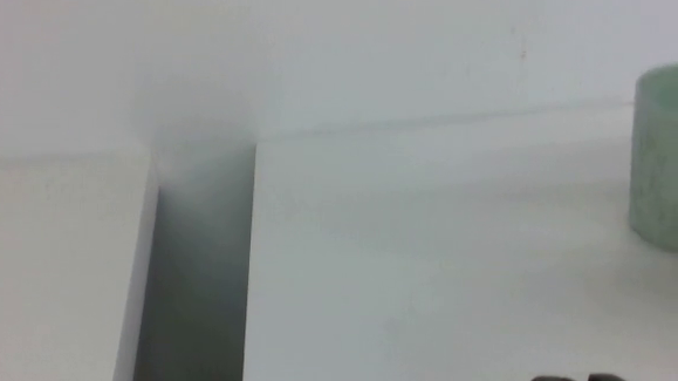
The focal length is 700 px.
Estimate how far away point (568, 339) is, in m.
0.382
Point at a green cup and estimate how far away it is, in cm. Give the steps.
Position in the image: (652, 210)
Edges: (653, 69), (653, 243)
Span in the image = 243 - 69 = 174 px
Real span ≈ 10.5 cm
Depth = focal length * real span / span in the image = 700 * 10.5 / 174 = 42.2 cm
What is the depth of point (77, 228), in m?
0.532
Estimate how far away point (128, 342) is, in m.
0.434
